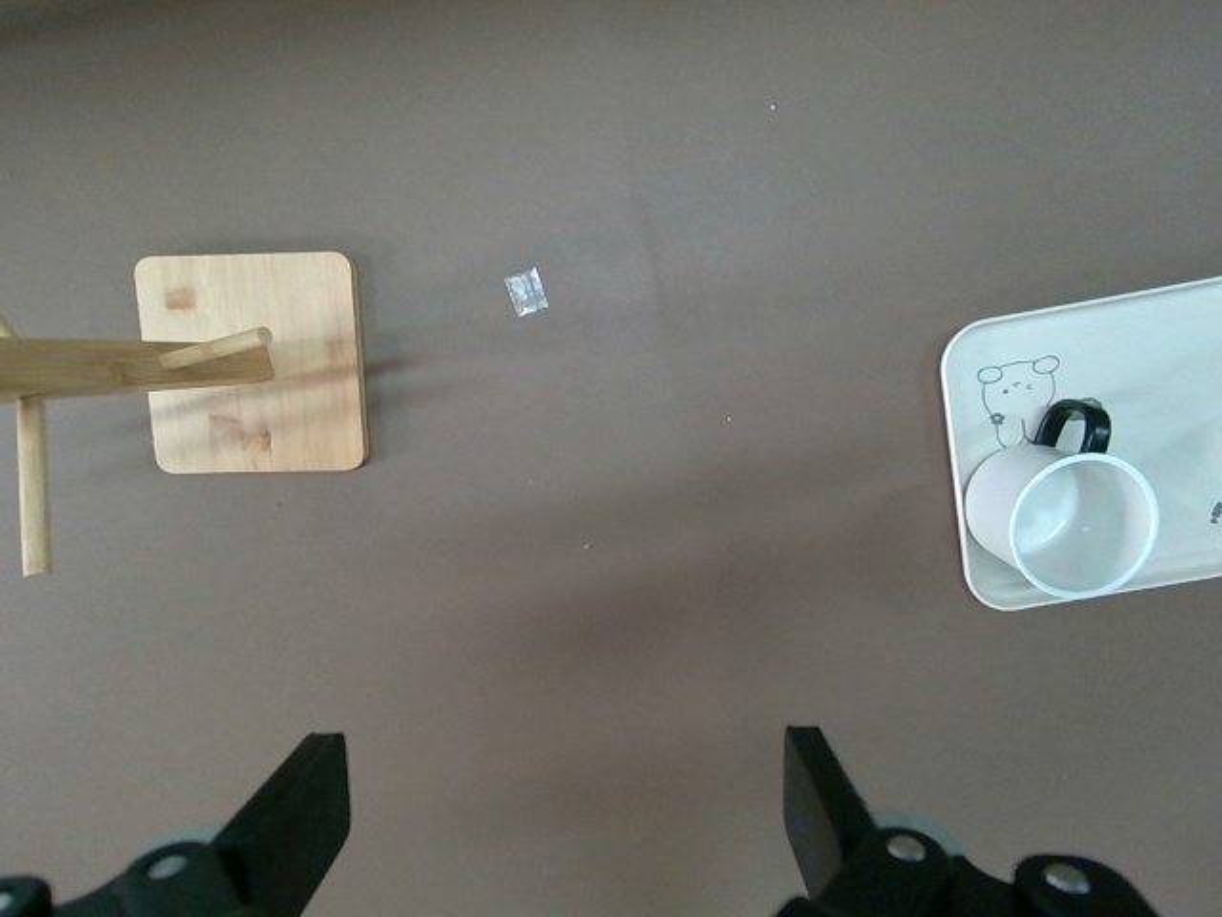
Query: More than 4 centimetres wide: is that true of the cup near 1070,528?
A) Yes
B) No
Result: A) Yes
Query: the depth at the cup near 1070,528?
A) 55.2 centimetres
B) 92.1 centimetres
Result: A) 55.2 centimetres
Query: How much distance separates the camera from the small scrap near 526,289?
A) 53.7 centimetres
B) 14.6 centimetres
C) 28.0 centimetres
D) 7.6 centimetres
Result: A) 53.7 centimetres
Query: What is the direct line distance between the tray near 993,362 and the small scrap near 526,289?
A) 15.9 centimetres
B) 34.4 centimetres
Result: B) 34.4 centimetres
